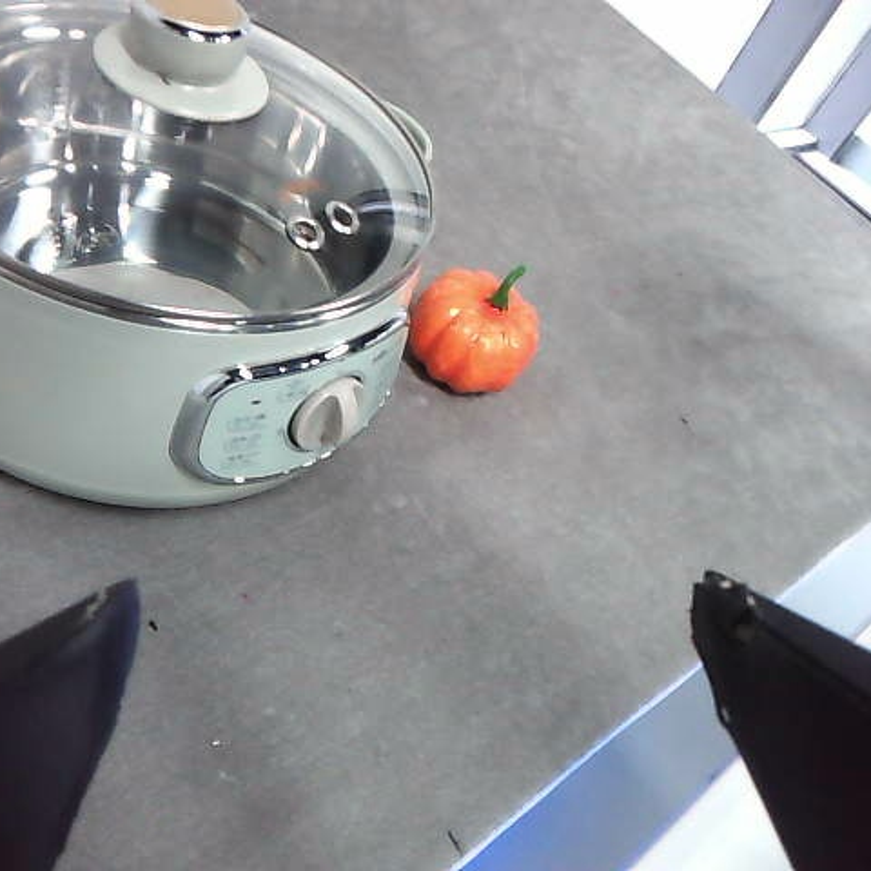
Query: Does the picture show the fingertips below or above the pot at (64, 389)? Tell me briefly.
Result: In the picture, the fingertips are below the pot at (64, 389).
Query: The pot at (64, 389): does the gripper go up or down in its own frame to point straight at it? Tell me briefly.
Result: The gripper should go down.
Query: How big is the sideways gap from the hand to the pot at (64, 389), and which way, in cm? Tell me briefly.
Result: Something like 13.9 centimetres to the left.
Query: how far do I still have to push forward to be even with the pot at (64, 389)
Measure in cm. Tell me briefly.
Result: Roughly 19.5 centimetres ahead of the tips.
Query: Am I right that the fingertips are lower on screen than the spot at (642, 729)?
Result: No.
